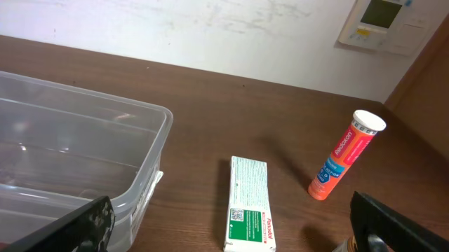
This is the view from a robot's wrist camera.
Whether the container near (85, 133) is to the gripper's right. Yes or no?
no
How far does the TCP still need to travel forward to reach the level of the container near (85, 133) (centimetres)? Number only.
16.8
